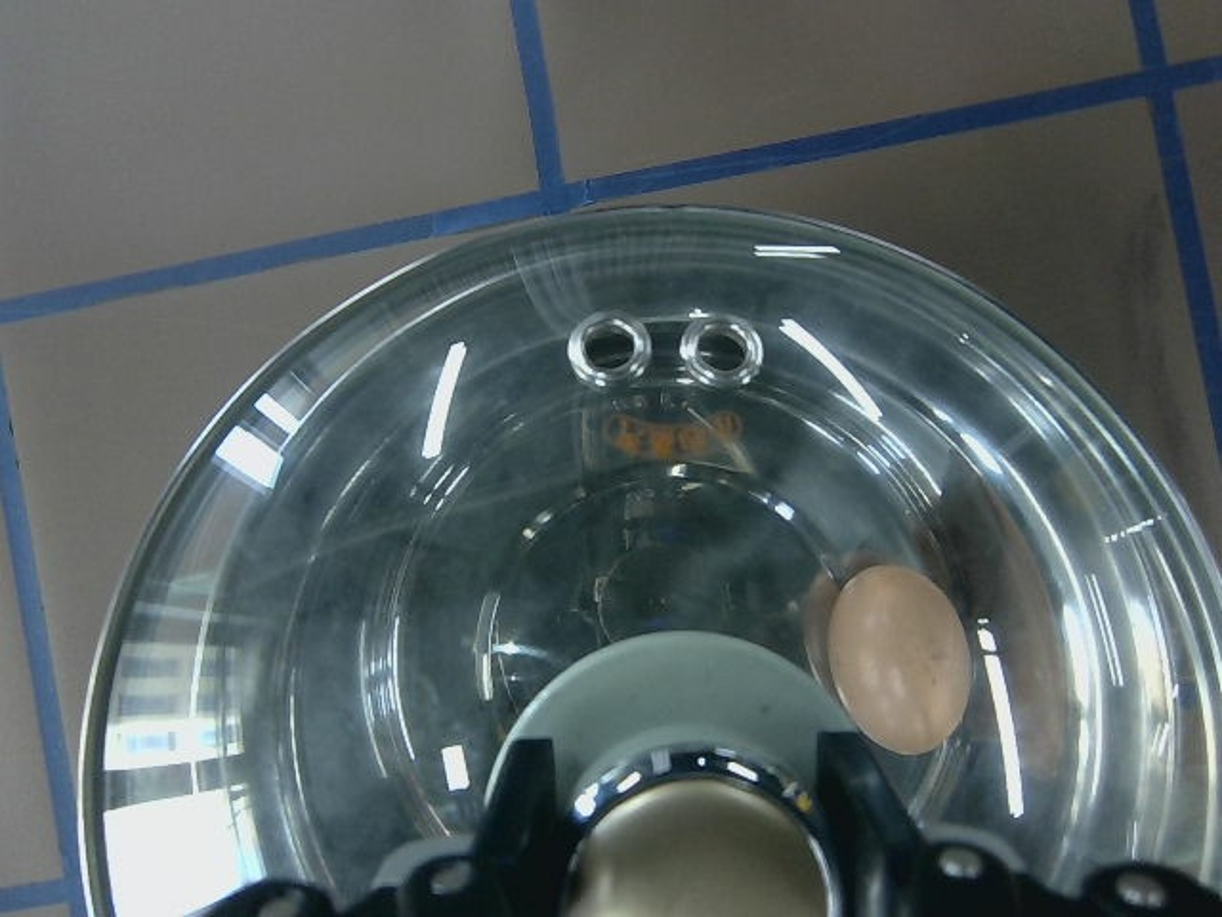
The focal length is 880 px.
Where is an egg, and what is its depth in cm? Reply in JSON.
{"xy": [898, 640], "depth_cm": 26.3}
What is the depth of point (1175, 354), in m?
0.343
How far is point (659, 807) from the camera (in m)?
0.137
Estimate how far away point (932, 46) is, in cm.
35.0
